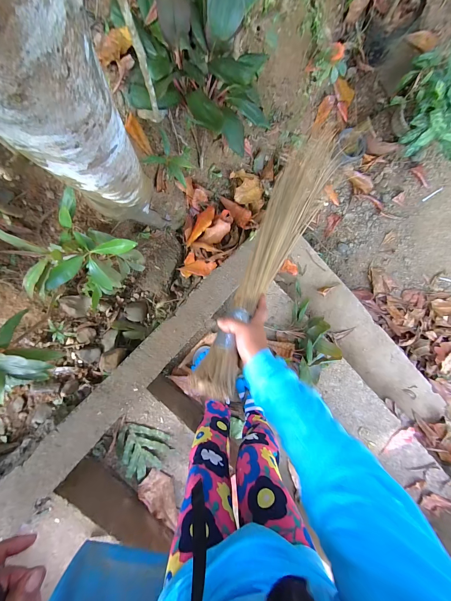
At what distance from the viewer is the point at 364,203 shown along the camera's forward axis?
4.585ft

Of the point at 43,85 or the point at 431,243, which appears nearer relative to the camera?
the point at 43,85

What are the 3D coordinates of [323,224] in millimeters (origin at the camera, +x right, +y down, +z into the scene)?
(567, -438, 1415)

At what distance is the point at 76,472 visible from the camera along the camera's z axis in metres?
0.73

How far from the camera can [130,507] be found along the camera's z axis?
0.77m

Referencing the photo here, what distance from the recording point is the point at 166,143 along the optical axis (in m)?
0.74

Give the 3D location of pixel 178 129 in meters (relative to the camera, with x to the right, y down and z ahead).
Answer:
(-0.174, -0.639, 0.914)

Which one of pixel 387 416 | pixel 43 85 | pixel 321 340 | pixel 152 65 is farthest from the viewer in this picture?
pixel 387 416

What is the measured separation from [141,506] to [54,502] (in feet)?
0.90

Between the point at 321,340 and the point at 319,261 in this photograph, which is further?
the point at 319,261

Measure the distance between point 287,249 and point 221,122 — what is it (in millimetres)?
474

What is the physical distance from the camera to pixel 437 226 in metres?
1.45

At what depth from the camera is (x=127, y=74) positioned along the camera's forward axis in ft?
2.36

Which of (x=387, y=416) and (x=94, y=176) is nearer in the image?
(x=94, y=176)

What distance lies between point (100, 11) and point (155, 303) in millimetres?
935

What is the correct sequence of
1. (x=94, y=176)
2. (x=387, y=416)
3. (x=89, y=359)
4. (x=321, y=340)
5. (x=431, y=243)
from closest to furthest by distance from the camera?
(x=94, y=176) → (x=89, y=359) → (x=321, y=340) → (x=387, y=416) → (x=431, y=243)

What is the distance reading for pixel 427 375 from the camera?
5.019 feet

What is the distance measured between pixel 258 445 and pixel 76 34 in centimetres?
74.4

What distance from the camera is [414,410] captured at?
1407 mm

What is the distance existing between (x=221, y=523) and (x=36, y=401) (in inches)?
30.52

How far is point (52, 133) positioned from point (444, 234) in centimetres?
191.8

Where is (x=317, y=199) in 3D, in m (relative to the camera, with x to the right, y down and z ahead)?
(0.518, -0.570, 1.384)

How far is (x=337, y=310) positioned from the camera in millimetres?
1298
